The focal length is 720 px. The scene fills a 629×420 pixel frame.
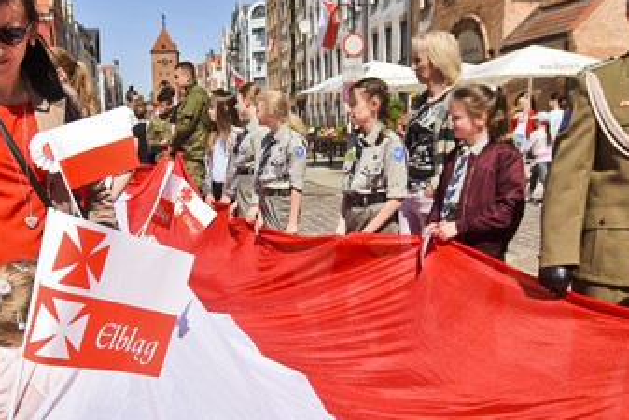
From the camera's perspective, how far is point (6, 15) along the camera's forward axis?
243 centimetres

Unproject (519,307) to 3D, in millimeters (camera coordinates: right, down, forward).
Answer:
(888, 445, 3354)

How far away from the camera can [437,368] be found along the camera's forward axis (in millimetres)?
3597

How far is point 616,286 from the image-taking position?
10.7 ft

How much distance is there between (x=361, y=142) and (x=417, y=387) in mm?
2834

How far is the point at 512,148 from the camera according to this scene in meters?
4.37

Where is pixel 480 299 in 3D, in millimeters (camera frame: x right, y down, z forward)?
(788, 451, 3661)

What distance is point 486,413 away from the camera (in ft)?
10.00

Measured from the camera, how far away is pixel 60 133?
2.42 metres

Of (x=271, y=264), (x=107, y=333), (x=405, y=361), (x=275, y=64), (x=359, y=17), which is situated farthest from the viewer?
(x=275, y=64)

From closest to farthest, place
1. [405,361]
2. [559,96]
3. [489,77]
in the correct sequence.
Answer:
[405,361] < [489,77] < [559,96]

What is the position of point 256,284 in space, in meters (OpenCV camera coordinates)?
(-0.47, 0.60, 5.62)

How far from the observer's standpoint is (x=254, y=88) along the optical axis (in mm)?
9501

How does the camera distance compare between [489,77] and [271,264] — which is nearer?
[271,264]

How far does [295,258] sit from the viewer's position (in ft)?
17.5

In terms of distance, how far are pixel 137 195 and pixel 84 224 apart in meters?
7.69

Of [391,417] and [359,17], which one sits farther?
[359,17]

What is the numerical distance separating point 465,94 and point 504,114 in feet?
0.84

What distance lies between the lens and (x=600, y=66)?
3.35 metres

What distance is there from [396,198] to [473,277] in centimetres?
184

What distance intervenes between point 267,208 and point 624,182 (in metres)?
4.52

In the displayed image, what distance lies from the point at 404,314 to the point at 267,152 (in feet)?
10.8

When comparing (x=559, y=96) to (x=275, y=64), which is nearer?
(x=559, y=96)
